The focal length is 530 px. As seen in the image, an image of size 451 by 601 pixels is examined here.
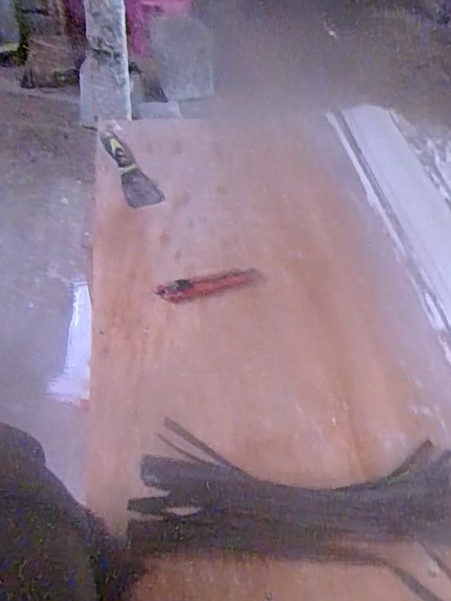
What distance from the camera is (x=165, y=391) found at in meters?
0.633

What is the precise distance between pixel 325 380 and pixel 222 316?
0.523 feet

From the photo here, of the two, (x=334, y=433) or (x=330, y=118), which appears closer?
(x=334, y=433)

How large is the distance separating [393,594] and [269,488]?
145mm

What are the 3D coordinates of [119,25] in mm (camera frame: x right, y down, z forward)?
(-375, -972, 1832)

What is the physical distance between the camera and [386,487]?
0.564m

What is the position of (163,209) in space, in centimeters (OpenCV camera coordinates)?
(-9.9, -14.5, 83.8)

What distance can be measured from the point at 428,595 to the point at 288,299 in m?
0.379

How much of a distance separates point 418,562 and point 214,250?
0.467 m

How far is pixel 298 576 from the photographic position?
50.5cm

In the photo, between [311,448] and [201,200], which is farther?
[201,200]

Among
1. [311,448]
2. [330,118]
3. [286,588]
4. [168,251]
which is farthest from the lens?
[330,118]

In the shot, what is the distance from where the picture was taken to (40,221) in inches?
79.87

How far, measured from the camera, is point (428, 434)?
62.7 centimetres

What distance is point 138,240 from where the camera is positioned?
802mm

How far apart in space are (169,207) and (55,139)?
180.0 centimetres

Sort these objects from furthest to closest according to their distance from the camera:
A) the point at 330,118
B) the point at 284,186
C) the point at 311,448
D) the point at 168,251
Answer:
1. the point at 330,118
2. the point at 284,186
3. the point at 168,251
4. the point at 311,448

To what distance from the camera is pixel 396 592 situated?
50.2 cm

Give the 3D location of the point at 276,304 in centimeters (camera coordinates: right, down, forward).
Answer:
(7.1, 0.5, 73.6)

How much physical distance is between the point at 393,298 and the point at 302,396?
0.709ft

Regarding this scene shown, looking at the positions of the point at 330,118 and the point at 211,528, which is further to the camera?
the point at 330,118

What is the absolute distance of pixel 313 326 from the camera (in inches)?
28.24

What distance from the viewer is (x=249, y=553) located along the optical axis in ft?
1.678
